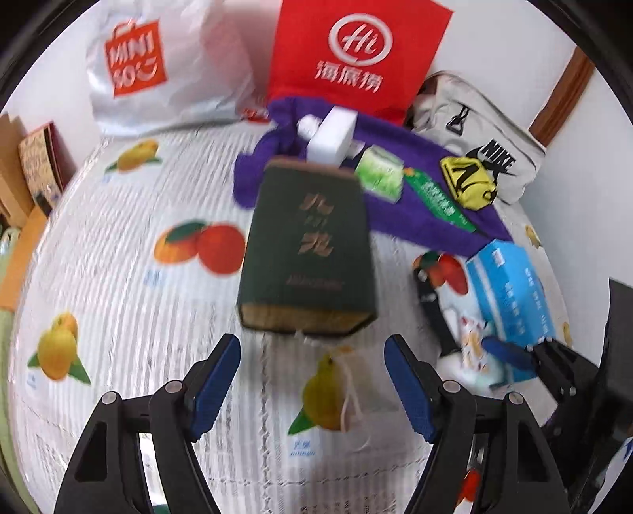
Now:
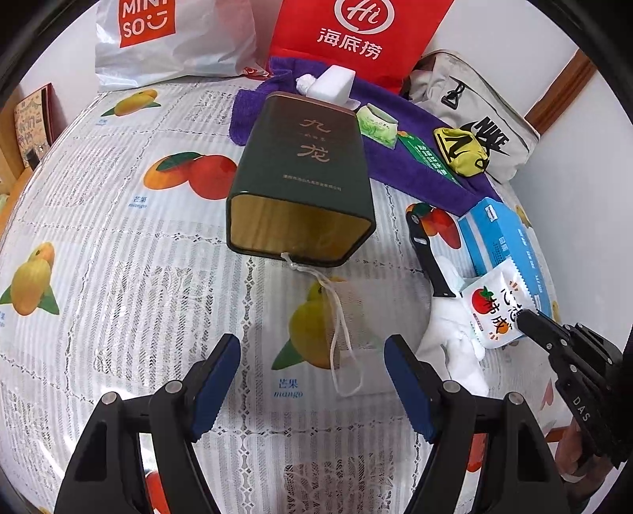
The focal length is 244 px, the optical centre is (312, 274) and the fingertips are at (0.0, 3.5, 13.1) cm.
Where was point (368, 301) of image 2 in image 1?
[375, 368]
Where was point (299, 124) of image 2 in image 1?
[300, 206]
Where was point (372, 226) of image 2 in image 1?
[376, 314]
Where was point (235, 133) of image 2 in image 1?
[240, 197]
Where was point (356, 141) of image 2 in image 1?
[359, 215]
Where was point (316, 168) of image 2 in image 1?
[318, 263]
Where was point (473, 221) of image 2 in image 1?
[481, 265]
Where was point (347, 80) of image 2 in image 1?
[349, 127]
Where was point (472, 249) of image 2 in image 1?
[479, 294]
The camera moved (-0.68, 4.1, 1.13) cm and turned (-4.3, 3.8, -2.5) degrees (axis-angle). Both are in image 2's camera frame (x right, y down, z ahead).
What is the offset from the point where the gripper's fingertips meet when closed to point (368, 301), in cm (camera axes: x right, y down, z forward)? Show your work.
Same point in image 1: (375, 368)
Lens distortion: too large to triangulate
Depth ≈ 17.4 cm
Right of the camera = (x − centre x) × depth ÷ focal length = (368 − 312) × 17.4 ÷ 244 = 4.0 cm
Down from the camera = (y − centre y) × depth ÷ focal length = (301 − 274) × 17.4 ÷ 244 = 1.9 cm
From the fingertips = (right, down, depth) − fingertips = (4.0, 1.9, 17.4) − (0.0, 3.5, 13.1) = (4.0, -1.6, 4.3) cm
If I closed now, would that point be between the fingertips? no
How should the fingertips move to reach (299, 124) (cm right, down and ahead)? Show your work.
Same point in image 1: (300, 206)
Lens distortion: too large to triangulate
Depth ≈ 13.6 cm
Right of the camera ≈ -0.8 cm
Down from the camera ≈ -9.8 cm
From the fingertips = (right, down, depth) − fingertips = (-0.8, -9.8, 13.6) − (0.0, 3.5, 13.1) = (-0.8, -13.3, 0.5) cm
If I closed now, would that point be between the fingertips? no
